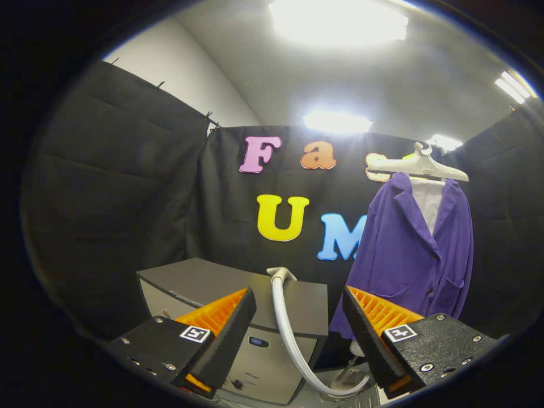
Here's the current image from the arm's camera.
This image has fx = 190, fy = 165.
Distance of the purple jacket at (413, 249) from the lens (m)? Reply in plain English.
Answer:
Depth: 0.39m.
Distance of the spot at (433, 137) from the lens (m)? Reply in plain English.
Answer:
Depth: 2.20m.
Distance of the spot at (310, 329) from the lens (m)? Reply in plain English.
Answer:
Depth: 0.27m.
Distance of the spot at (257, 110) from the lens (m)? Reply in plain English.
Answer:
Depth: 2.65m.
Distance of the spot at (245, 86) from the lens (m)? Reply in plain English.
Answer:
Depth: 2.00m.
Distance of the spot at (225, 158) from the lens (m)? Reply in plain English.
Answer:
Depth: 1.21m.
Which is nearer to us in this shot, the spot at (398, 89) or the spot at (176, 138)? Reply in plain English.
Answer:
Should be the spot at (176, 138).
